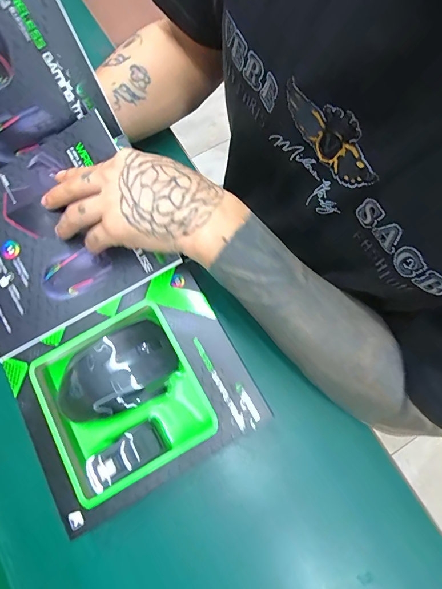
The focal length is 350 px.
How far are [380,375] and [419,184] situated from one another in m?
0.140

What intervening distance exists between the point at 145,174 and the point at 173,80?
0.635 feet

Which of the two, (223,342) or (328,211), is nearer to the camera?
(328,211)

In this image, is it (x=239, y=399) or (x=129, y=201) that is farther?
(x=239, y=399)

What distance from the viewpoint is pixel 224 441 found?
0.912ft

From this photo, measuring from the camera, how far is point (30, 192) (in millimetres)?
319

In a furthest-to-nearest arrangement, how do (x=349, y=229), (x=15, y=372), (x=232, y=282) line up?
(x=15, y=372) > (x=232, y=282) > (x=349, y=229)

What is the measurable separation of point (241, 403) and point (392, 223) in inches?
6.89

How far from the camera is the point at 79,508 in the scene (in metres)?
0.271

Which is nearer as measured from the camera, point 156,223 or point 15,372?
point 156,223

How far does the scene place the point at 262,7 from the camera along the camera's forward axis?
0.686 feet

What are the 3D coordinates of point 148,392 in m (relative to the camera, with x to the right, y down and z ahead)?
(-0.066, 0.089, 0.316)

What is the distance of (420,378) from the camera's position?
0.244 metres

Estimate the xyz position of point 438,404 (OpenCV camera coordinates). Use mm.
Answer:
(149, 76, 239)

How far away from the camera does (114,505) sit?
269mm

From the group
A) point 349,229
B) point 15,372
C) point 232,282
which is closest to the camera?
point 349,229

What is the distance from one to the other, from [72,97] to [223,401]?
310mm

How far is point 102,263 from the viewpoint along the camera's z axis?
31.4 centimetres

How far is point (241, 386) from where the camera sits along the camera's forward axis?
0.952 feet

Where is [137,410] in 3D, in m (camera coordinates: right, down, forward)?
(-0.078, 0.109, 0.328)

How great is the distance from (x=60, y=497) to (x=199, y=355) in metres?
0.155

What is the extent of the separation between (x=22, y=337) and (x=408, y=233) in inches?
12.12

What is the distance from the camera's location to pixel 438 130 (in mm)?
163
